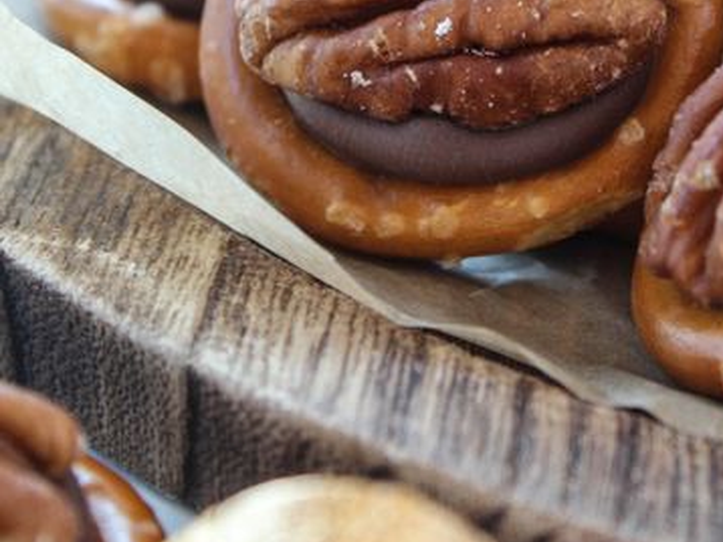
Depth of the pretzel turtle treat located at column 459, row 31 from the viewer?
18.9 centimeters.
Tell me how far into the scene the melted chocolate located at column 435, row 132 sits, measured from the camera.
19.2 centimeters.
